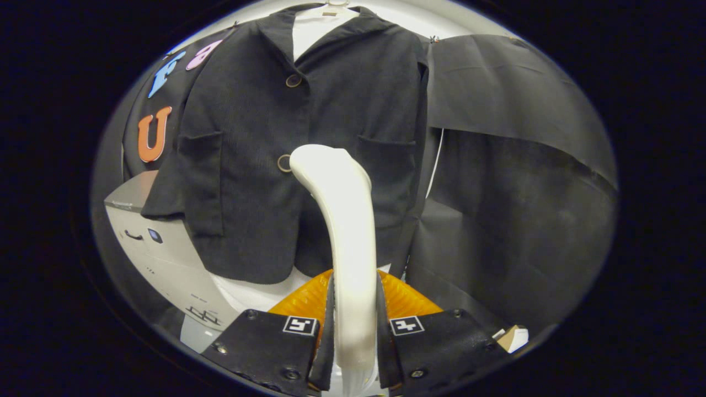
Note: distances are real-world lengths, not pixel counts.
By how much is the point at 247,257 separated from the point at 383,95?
1.080 ft

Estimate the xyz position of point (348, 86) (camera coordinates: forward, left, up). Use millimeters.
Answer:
(199, 14, 183)

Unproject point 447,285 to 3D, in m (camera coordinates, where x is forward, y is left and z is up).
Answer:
(0.789, -0.501, -0.547)

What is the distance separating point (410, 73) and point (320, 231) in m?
0.333

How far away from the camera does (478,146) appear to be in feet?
2.003

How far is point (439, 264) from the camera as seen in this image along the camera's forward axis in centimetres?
84.1

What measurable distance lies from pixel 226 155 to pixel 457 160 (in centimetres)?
86.9

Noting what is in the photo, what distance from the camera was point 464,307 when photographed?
647 millimetres

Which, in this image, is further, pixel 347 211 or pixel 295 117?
pixel 295 117

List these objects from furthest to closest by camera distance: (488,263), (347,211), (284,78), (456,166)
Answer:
(456,166)
(488,263)
(284,78)
(347,211)

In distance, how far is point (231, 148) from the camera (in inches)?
6.57

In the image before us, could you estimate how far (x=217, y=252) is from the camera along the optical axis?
0.184 m

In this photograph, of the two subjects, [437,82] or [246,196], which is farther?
[437,82]

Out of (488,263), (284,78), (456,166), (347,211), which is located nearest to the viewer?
(347,211)

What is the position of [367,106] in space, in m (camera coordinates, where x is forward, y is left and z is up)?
(0.217, -0.013, 0.153)

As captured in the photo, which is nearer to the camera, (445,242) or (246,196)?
(246,196)

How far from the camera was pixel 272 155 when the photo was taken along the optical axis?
0.190 m

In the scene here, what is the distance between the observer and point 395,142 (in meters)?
0.238

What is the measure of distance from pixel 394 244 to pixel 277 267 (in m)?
0.196

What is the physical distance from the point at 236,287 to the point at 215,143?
0.255 metres

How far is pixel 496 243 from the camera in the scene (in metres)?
0.559

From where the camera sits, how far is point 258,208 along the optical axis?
0.645ft

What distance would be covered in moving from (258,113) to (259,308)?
36.3cm
